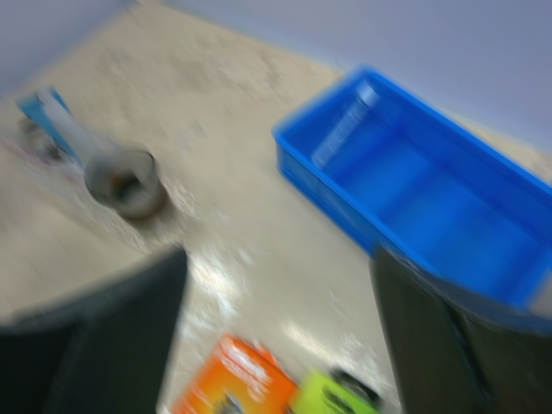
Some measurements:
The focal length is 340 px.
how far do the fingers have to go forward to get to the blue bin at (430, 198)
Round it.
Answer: 25 centimetres.
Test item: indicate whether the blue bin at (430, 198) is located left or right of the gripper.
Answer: Right.
